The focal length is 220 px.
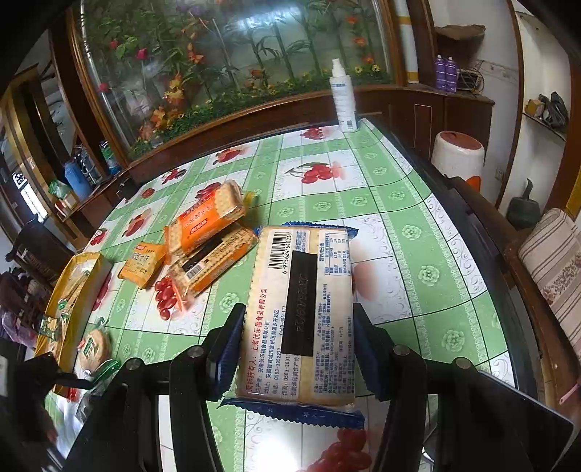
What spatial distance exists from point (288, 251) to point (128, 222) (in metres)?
0.518

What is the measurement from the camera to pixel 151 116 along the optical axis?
3.188 ft

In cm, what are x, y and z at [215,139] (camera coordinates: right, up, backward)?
(-46.1, 63.2, -110.7)

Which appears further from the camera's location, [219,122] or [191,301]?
[219,122]

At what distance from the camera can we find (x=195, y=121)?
105.4 cm

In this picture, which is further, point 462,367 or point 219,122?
point 219,122

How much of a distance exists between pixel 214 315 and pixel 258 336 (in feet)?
0.442

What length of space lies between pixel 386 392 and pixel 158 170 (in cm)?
157.6

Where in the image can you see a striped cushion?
(555, 264)

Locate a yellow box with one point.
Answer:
(72, 298)

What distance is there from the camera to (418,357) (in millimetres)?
67

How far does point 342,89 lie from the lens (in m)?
0.364

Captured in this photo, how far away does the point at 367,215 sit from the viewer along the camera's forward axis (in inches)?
10.11

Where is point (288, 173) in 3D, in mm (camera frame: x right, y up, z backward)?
(-14, 132, -368)

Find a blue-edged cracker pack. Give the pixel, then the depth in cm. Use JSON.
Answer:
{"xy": [299, 312], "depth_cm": 10.7}

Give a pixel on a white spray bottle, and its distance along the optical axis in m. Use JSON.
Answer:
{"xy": [343, 97], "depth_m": 0.380}

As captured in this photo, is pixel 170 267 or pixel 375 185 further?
pixel 375 185

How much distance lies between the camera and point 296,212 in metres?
0.289

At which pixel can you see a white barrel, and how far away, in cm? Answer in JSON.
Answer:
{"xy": [457, 152], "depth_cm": 72.8}

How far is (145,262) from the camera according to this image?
0.272 metres

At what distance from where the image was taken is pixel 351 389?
0.083 m

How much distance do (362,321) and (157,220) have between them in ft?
1.423

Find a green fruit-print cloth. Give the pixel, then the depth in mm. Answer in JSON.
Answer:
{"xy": [381, 203], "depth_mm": 266}
